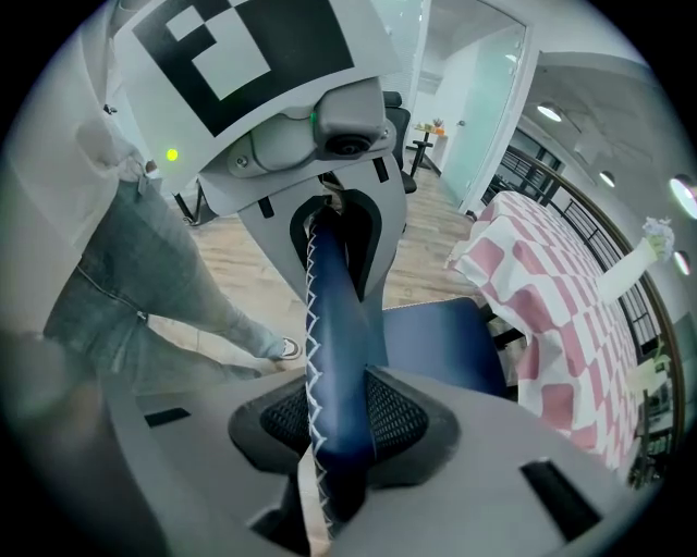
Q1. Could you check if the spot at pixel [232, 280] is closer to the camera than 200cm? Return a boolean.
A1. True

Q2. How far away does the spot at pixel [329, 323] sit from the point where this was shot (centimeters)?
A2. 9.3cm

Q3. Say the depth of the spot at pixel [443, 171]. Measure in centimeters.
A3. 207.6cm

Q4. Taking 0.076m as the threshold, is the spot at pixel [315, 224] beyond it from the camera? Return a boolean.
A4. True

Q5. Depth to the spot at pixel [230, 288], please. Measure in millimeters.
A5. 969mm

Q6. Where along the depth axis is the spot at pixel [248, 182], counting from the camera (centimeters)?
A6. 6.4cm

